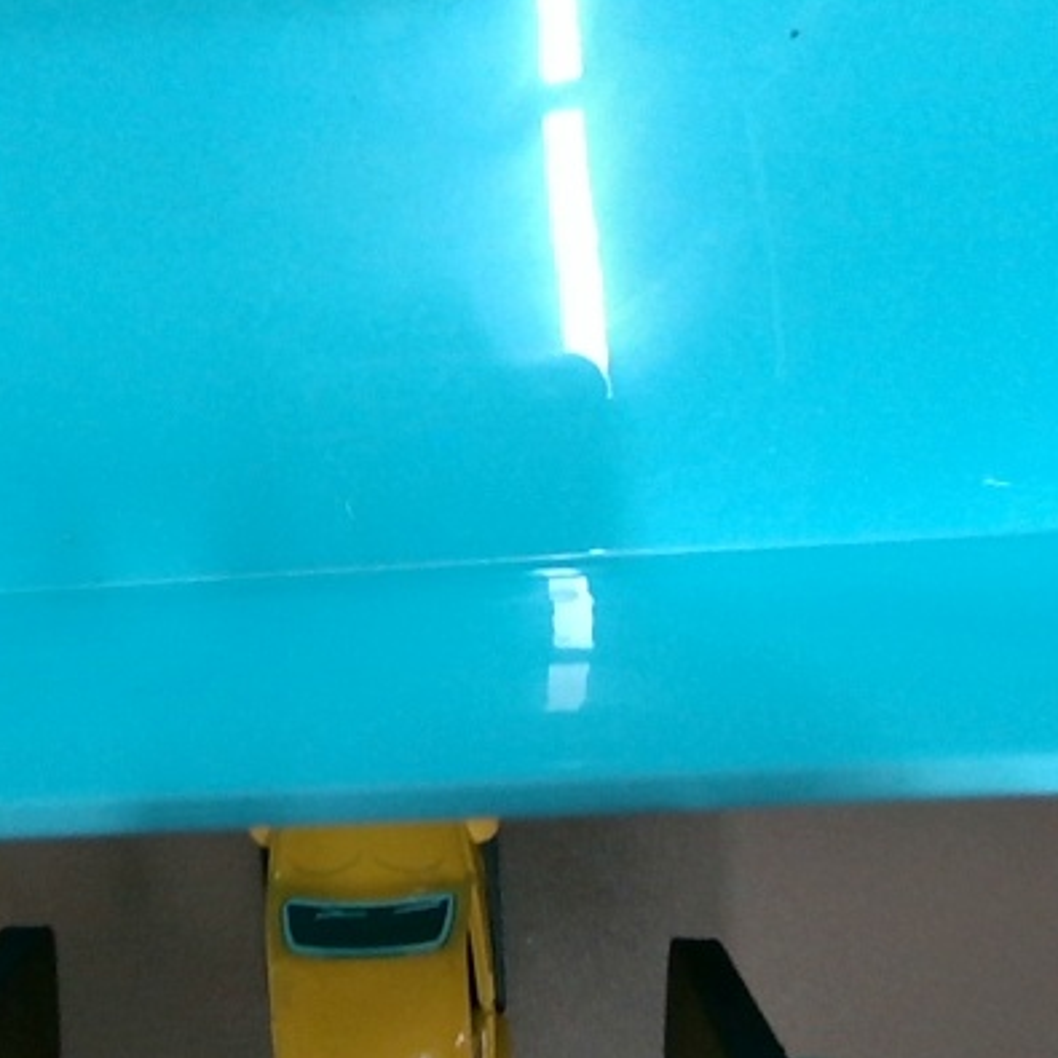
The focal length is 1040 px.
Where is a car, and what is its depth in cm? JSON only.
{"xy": [381, 1048], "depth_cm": 18.2}
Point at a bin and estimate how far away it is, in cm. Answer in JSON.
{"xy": [368, 298], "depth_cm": 19.1}
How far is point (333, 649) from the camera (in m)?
0.157
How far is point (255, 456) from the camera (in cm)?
19.6
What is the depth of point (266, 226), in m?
0.189
